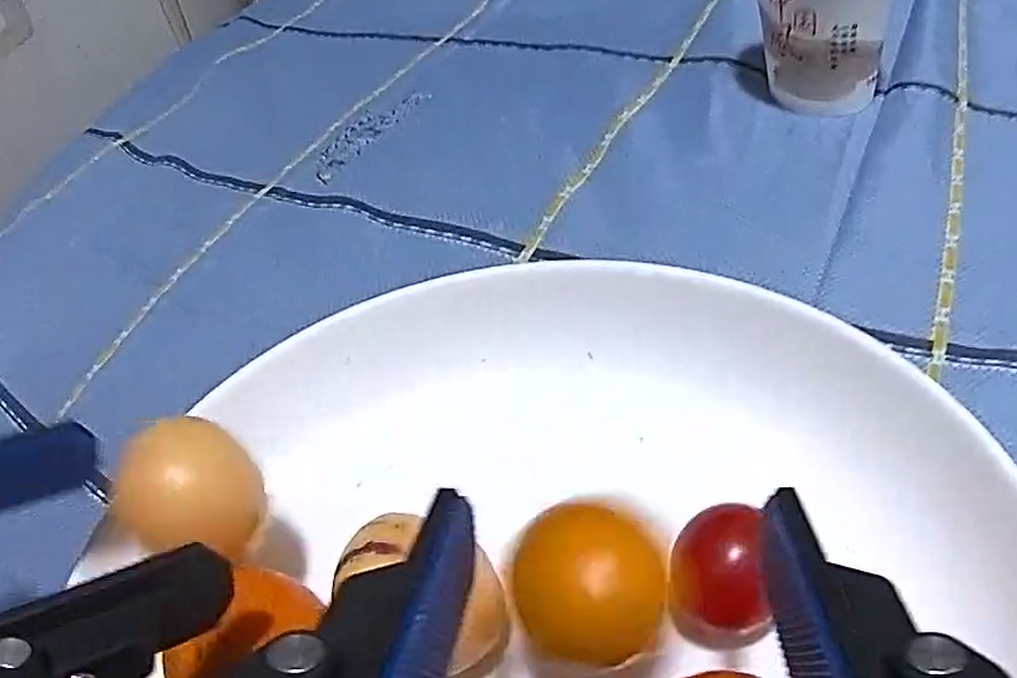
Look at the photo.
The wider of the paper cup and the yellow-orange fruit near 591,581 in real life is the paper cup.
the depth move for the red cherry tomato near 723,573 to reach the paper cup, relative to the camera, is farther
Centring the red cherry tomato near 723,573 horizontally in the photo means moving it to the left.
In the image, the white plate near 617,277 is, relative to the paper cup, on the left.
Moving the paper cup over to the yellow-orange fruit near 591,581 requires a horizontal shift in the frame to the left.
